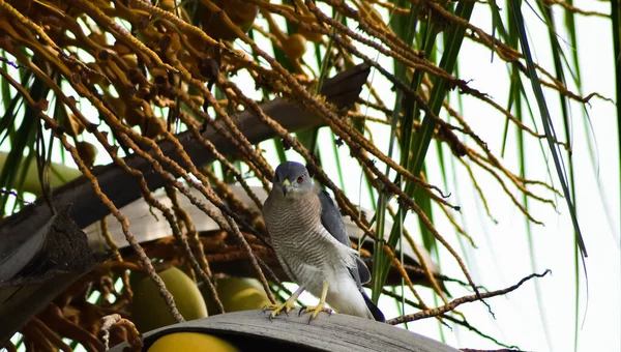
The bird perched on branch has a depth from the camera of 2.3 m.
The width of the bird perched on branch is 0.1 m.
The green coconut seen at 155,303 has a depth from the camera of 2.1 m.
